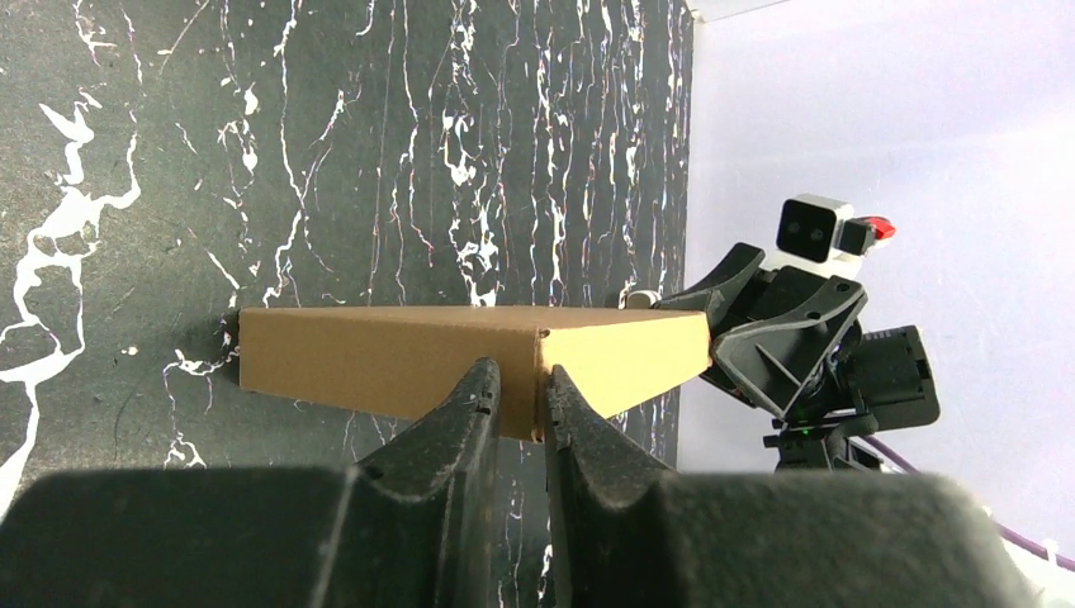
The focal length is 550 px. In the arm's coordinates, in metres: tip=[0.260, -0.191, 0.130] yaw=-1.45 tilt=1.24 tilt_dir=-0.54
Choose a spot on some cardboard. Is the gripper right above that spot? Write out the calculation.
Cardboard: at (374, 360)
Spot straight below the gripper: (438, 367)
Offset right in the picture ≈ -0.006 m
Offset up in the picture ≈ 0.001 m
Picture right, in the arm's axes = (cos(yaw), sin(yaw)) = (cos(-1.45), sin(-1.45)) = (0.121, -0.993)
Picture up, in the arm's axes = (-sin(yaw), cos(yaw)) = (0.993, 0.121)
Move = offset right × picture right + offset up × picture up = -0.006 × (0.121, -0.993) + 0.001 × (0.993, 0.121) = (0.000, 0.006) m
Target = tip + move = (0.260, -0.191) + (0.000, 0.006) = (0.260, -0.185) m
Distance to move = √(0.000² + 0.006²) = 0.006 m
Lined up (within 0.02 m)? 0.006 < 0.02, so yes
